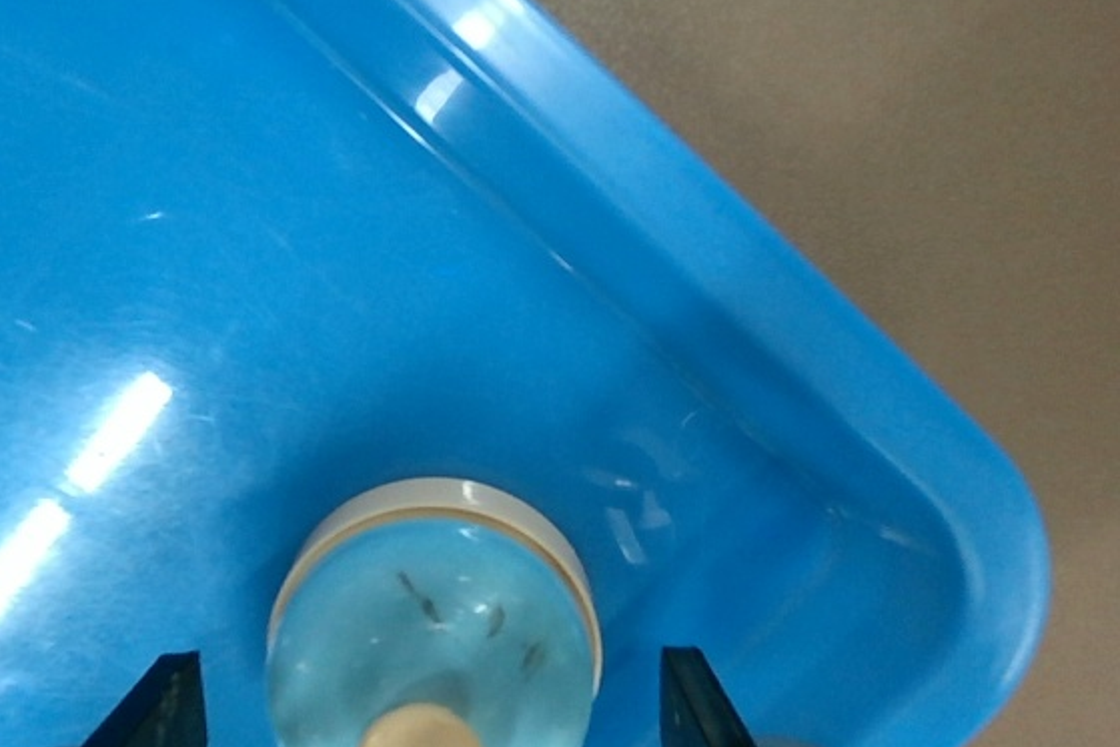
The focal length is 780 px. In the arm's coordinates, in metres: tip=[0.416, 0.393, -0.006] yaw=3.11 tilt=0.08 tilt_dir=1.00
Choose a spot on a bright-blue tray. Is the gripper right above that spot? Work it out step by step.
Bright-blue tray: at (259, 167)
Going straight down, the gripper lands at: (432, 663)
Gap right in the image ≈ -0.028 m
Gap up in the image ≈ 0.102 m
Image right, in the arm's axes = (cos(yaw), sin(yaw)) = (cos(3.11), sin(3.11)) = (-1.000, 0.032)
Image up, in the arm's axes = (-sin(yaw), cos(yaw)) = (-0.032, -1.000)
Move = gap right × image right + gap up × image up = -0.028 × (-1.000, 0.032) + 0.102 × (-0.032, -1.000) = (0.025, -0.103) m
Target = tip + move = (0.416, 0.393) + (0.025, -0.103) = (0.441, 0.290) m
Distance to move = √(0.025² + (-0.103)²) = 0.106 m
Lined up (within 0.02 m)? 0.106 ≥ 0.02, so no
